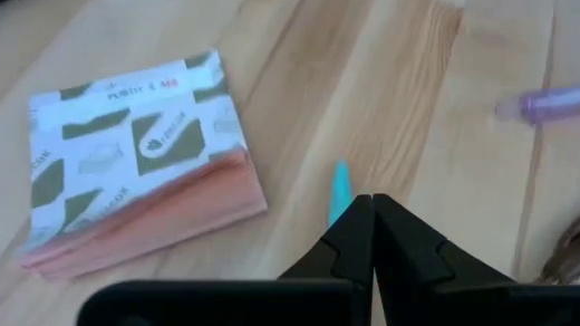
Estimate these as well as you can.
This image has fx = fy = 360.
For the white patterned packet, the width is 3.0 in.
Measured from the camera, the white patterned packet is 5.0 in away.
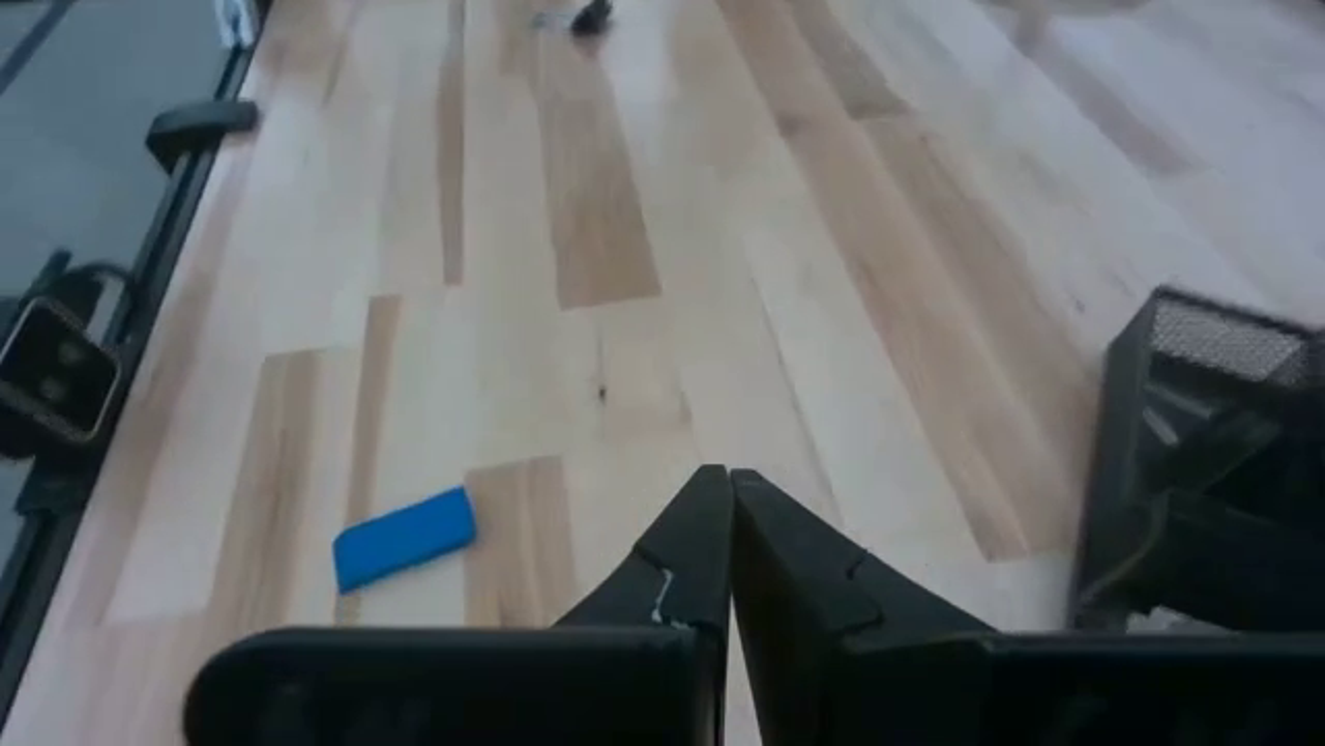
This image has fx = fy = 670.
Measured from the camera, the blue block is 9.2 in away.
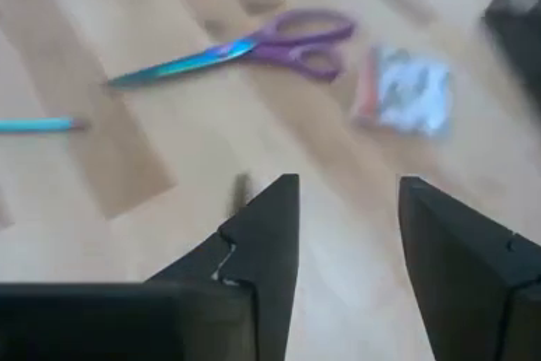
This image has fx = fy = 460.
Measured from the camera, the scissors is 14.6 in away.
